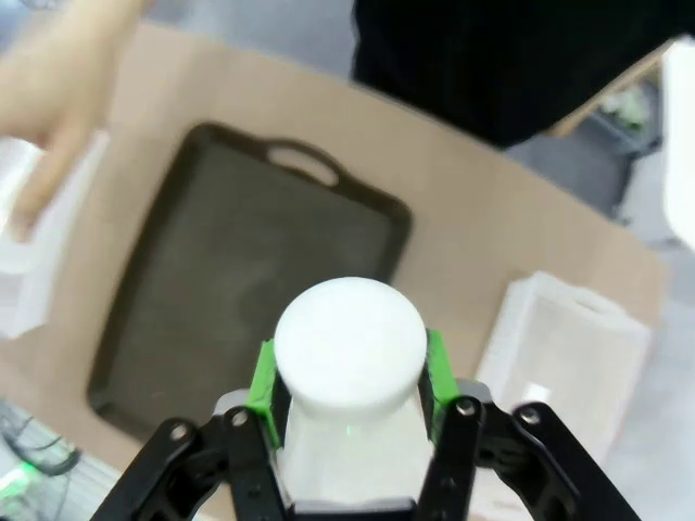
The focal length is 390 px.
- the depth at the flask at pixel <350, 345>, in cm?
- Looks like 12.9 cm.
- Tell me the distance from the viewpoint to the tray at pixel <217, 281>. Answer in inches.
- About 17.3 in from the camera.
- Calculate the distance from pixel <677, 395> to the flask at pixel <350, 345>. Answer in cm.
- Around 135.4 cm.
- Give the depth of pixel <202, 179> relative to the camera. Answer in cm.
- Approximately 44.0 cm.
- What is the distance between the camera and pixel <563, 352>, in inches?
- Looks like 19.1 in.
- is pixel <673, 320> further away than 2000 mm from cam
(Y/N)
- N
